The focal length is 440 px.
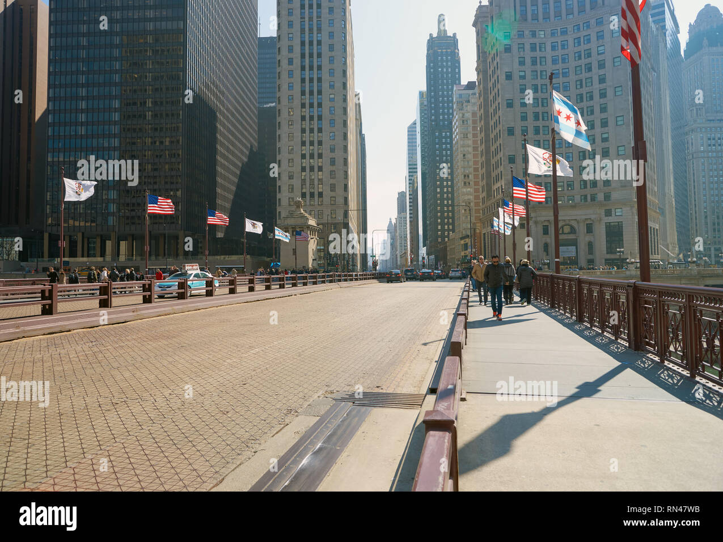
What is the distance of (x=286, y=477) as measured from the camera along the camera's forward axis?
136 inches

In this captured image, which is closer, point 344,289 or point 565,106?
point 565,106

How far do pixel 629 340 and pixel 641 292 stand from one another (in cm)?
111

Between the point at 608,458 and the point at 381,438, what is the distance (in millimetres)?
1996

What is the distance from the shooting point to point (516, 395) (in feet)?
18.8

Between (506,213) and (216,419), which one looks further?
(506,213)

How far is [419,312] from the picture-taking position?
1773 centimetres

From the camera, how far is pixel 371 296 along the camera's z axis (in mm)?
27690

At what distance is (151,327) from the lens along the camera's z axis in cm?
1313

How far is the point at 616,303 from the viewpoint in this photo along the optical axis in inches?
379

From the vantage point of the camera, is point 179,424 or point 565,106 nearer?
point 179,424

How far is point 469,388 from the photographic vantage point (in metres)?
6.19

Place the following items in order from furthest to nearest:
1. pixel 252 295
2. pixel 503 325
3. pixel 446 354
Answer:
1. pixel 252 295
2. pixel 503 325
3. pixel 446 354

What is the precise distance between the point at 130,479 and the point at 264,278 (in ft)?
87.3

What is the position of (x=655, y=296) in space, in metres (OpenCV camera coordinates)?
(5.06, 0.44, 7.57)

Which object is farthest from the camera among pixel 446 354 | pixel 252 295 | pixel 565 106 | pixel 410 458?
pixel 252 295

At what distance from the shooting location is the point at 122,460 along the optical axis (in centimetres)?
379

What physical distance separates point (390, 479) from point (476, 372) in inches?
159

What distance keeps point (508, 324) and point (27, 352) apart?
12053 mm

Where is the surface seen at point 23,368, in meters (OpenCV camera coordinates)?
(-5.89, 1.70, 7.63)

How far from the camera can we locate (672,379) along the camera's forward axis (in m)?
6.41

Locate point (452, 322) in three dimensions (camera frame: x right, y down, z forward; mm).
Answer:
(2583, 1457, 12441)
